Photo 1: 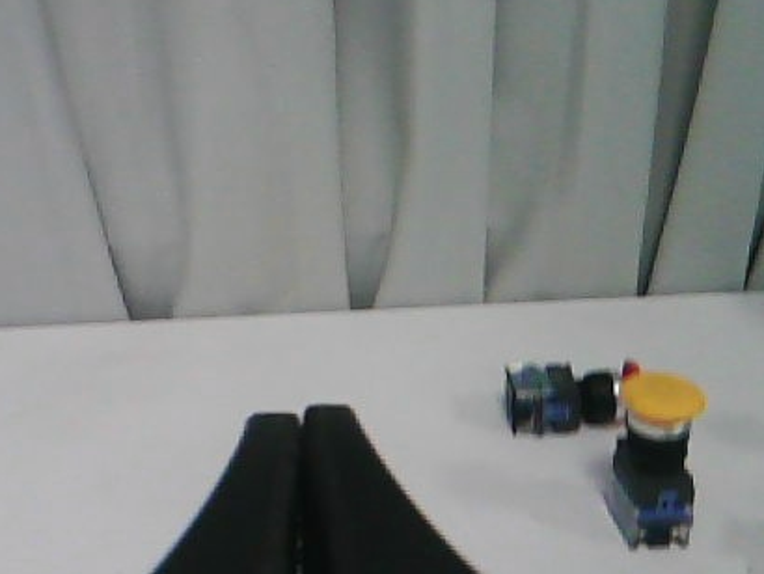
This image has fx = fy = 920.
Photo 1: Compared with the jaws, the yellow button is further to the right in the image.
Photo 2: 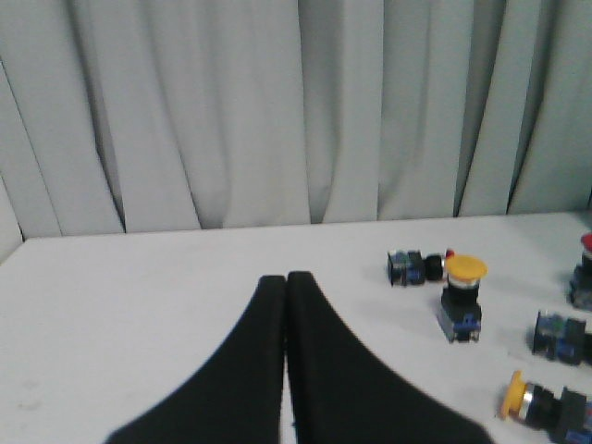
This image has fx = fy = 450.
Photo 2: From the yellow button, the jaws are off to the left as seen in the photo.
